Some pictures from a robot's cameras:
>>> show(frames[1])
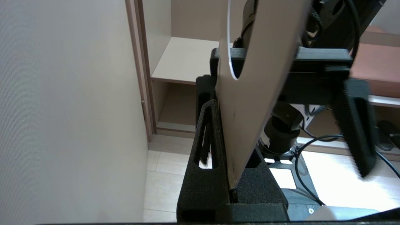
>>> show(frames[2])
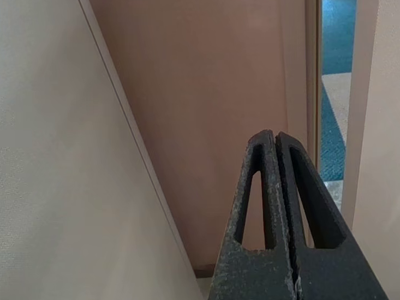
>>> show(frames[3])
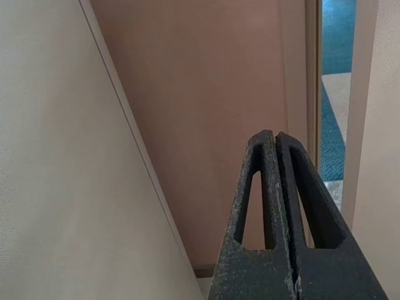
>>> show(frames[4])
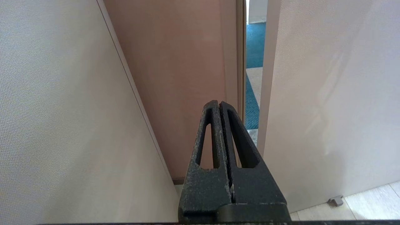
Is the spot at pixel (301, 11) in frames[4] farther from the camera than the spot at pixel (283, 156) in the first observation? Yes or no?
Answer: No.
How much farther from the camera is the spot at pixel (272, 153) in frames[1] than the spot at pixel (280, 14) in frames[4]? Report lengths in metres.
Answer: 0.119
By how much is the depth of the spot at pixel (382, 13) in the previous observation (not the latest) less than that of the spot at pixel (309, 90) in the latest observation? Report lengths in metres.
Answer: 0.111
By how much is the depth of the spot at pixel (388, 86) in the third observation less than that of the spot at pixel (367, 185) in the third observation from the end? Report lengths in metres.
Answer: 0.095
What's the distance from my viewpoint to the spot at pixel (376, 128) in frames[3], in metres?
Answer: 0.406
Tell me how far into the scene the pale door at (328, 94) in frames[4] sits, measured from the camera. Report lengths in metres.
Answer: 0.448
